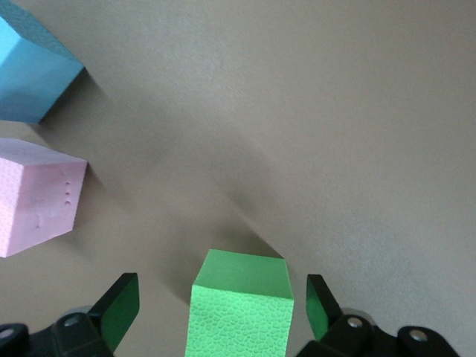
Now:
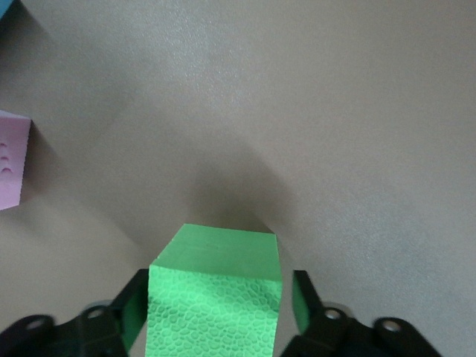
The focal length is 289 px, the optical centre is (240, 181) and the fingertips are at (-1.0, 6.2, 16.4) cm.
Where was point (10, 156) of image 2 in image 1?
[71, 192]
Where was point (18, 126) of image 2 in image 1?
[79, 168]
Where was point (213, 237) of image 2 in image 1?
[236, 262]
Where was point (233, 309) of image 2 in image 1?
[255, 320]
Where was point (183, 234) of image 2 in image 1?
[211, 259]
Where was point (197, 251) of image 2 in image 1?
[225, 274]
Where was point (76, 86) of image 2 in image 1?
[126, 136]
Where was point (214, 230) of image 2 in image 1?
[236, 255]
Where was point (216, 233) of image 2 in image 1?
[237, 258]
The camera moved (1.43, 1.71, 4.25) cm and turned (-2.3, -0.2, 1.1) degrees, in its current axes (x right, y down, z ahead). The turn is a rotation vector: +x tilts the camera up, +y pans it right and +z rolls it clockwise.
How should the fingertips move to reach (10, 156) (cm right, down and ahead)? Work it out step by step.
Match in image 1: (71, 192)
Lens distortion: small
Corrected for the turn = (71, 192) rotated by (2.3, 0.2, -1.1) degrees = (73, 184)
Disparity in x = 73 - 10 = 63 px
Pixels from centre = 73 - 240 = -167 px
Depth = (focal length * move right - pixels from centre * move ahead) / disparity = (289 * 1.43 - (-167) * 4.25) / 63 = (413.27 - (-709.75)) / 63 = 1123.02 / 63 = 17.8 cm
Right of the camera = (x - centre x) * depth / focal length = (10 - 240) * 17.8 / 289 = -14.2 cm
Down from the camera = (y - centre y) * depth / focal length = (156 - 181) * 17.8 / 289 = -1.5 cm
From the fingertips = (right, down, depth) - fingertips = (-14.2, -1.5, 17.8) - (-1.0, 6.2, 16.4) = (-13.2, -7.7, 1.4) cm
Would closing now pinch that exact spot? no
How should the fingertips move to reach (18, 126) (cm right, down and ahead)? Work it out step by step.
Match in image 1: (79, 168)
Lens distortion: small
Corrected for the turn = (79, 168) rotated by (2.3, 0.2, -1.1) degrees = (80, 159)
Disparity in x = 80 - 18 = 62 px
Pixels from centre = 80 - 240 = -160 px
Depth = (focal length * move right - pixels from centre * move ahead) / disparity = (289 * 1.43 - (-160) * 4.25) / 62 = (413.27 - (-680)) / 62 = 1093.27 / 62 = 17.6 cm
Right of the camera = (x - centre x) * depth / focal length = (18 - 240) * 17.6 / 289 = -13.5 cm
Down from the camera = (y - centre y) * depth / focal length = (126 - 181) * 17.6 / 289 = -3.3 cm
From the fingertips = (right, down, depth) - fingertips = (-13.5, -3.3, 17.6) - (-1.0, 6.2, 16.4) = (-12.5, -9.5, 1.2) cm
Would closing now pinch that exact spot? no
